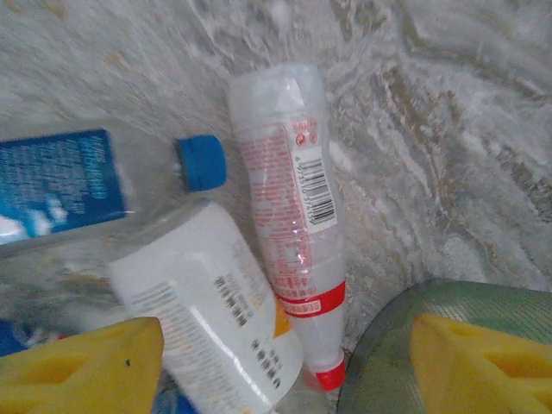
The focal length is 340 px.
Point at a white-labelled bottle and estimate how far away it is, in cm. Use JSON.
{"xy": [207, 319], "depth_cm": 15.0}
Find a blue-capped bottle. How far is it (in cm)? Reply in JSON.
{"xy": [60, 181], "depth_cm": 13.8}
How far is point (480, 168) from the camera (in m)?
0.326
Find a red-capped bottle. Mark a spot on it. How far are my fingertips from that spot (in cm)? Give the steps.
Where the fingertips would meet: pixel (285, 334), depth ≈ 9.3 cm
Red-capped bottle: pixel (289, 216), depth ≈ 18.6 cm
Ahead = object depth - fingertip depth = 18.6 - 9.3 = 9.3 cm
Right of the fingertips ≈ 0.4 cm
Down from the fingertips ≈ -3.0 cm
Distance = sqrt(ahead^2 + right^2 + down^2) = sqrt(9.3^2 + 0.4^2 + (-3.0)^2) = 9.8 cm
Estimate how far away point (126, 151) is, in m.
0.157
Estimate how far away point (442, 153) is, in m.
0.306
